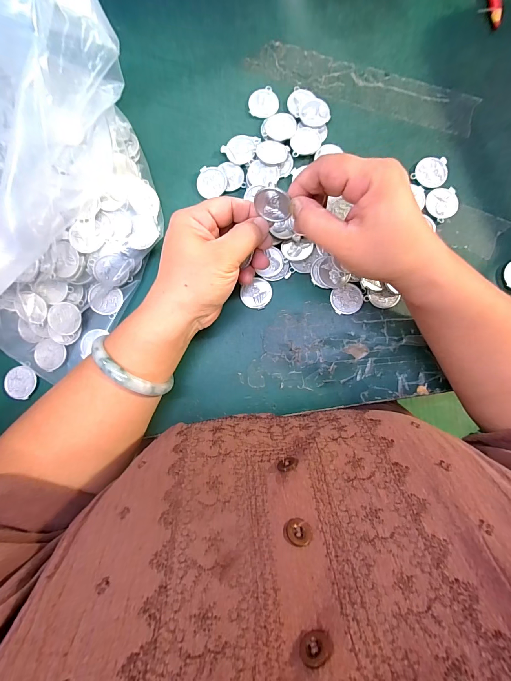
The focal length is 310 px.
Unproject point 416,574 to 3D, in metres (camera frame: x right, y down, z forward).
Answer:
(0.076, 0.110, 0.147)

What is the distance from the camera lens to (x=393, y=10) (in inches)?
12.37

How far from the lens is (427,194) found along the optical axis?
0.295m

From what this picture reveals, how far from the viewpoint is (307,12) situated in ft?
1.044

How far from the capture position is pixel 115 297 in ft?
0.949

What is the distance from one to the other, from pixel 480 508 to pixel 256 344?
7.55 inches

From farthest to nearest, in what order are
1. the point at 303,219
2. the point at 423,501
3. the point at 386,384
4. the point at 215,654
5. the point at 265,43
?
the point at 265,43 → the point at 386,384 → the point at 303,219 → the point at 423,501 → the point at 215,654

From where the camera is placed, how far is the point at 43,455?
21.3cm

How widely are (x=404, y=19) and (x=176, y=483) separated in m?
0.470

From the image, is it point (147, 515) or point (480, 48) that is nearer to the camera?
point (147, 515)

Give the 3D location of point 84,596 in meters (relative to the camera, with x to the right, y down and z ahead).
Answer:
(-0.078, 0.117, 0.142)

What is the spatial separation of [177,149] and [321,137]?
14.2 centimetres

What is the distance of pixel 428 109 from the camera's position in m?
0.305

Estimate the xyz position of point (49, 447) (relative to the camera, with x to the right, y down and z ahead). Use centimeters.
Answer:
(-14.1, 7.3, 21.3)

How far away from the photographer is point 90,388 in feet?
0.728

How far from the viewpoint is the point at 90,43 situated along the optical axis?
173 mm

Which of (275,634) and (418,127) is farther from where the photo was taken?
(418,127)

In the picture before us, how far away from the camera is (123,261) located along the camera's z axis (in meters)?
0.278

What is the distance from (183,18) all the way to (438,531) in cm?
49.5

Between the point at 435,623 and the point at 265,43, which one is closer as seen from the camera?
the point at 435,623

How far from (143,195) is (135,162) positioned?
0.040 meters

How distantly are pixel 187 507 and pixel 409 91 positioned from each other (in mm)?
410

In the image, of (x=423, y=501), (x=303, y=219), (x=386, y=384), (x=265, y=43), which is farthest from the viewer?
(x=265, y=43)
